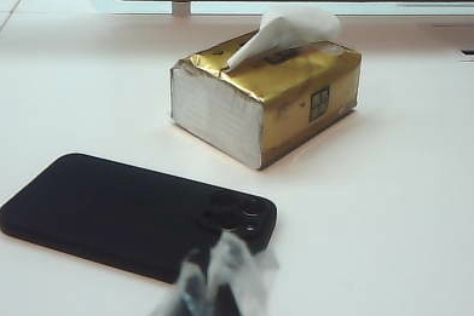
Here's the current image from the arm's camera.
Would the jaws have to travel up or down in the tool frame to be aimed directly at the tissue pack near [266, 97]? down
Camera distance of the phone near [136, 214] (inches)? 13.5 in
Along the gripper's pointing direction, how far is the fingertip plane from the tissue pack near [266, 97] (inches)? 10.6 in
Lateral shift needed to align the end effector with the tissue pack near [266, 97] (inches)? 0.4 in to the right
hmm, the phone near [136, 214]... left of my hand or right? left
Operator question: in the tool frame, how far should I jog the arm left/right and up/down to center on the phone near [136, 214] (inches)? 2.8 in to the left and 6.3 in down
